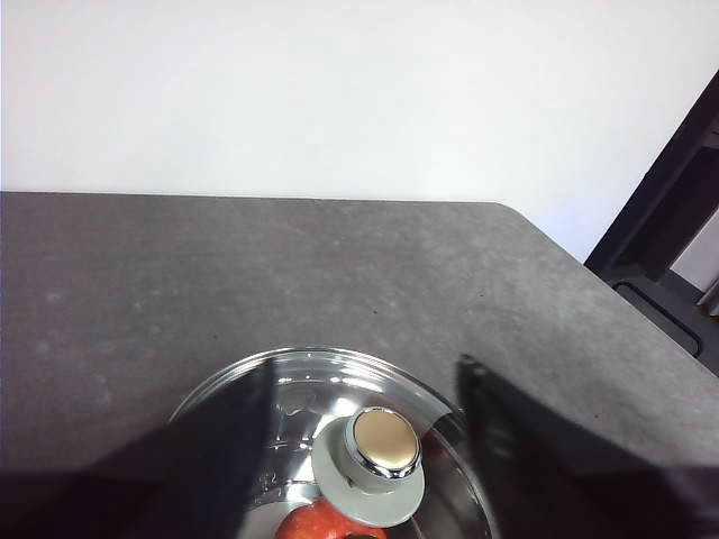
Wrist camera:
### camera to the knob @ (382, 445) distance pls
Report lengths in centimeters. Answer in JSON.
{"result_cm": 27.9}

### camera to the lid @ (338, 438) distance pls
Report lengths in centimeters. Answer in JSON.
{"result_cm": 29.2}

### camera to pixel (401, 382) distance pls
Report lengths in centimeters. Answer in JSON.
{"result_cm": 41.1}

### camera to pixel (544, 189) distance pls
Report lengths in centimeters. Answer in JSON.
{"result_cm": 128.4}

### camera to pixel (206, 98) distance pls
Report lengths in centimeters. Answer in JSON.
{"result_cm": 68.9}

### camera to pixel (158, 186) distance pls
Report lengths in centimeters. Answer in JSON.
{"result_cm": 74.0}

